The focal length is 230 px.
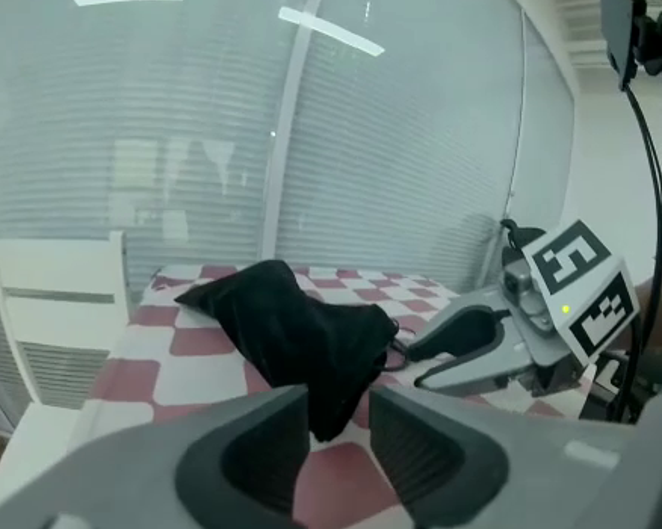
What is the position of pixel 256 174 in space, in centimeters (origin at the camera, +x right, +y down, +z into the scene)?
(-17.8, -21.5, 51.2)

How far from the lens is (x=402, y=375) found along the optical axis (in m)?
0.265

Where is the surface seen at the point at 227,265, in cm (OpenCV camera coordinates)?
(-25.6, 0.1, 53.8)

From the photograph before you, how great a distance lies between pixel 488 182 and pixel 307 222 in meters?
0.823

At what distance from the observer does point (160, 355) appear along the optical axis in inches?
8.60

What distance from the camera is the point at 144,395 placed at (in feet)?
0.536

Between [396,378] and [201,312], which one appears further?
[201,312]

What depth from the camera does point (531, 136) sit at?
0.889 meters

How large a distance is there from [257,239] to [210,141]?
25.7 centimetres

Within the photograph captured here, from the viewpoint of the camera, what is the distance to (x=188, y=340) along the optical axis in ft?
0.847

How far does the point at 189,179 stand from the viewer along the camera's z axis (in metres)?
0.456

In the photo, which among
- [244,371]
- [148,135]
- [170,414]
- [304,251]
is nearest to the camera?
[170,414]

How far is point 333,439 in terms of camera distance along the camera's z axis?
16.8cm

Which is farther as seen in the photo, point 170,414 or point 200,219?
point 200,219

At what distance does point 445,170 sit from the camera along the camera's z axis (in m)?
0.732

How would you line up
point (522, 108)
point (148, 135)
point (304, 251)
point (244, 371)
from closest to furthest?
1. point (244, 371)
2. point (148, 135)
3. point (304, 251)
4. point (522, 108)

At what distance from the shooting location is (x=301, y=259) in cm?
62.9

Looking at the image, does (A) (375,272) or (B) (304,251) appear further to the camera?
(A) (375,272)

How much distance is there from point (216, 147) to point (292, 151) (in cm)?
18.0

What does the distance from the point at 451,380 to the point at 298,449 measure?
0.124 meters

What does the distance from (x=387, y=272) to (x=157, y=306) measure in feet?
2.074

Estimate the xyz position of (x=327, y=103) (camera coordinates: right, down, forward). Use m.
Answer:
(-0.012, -0.418, 0.524)

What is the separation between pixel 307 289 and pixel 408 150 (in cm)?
53.2
